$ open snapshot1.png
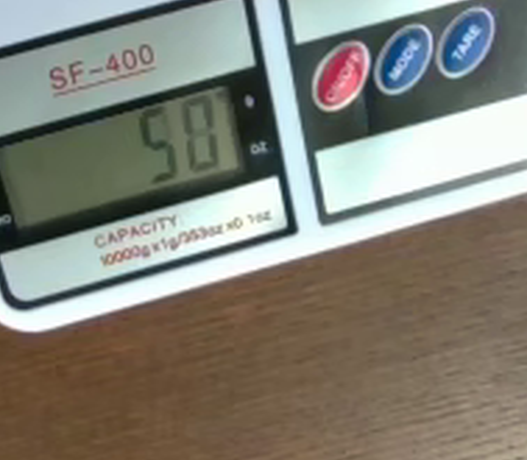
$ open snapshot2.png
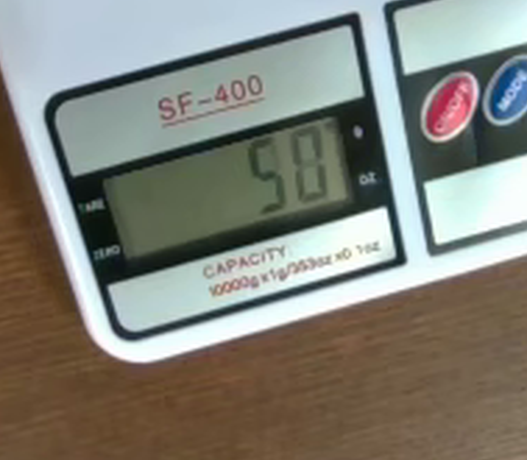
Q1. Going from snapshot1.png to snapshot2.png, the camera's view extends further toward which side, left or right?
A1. Left.

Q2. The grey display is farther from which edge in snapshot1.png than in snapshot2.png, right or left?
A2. Right.

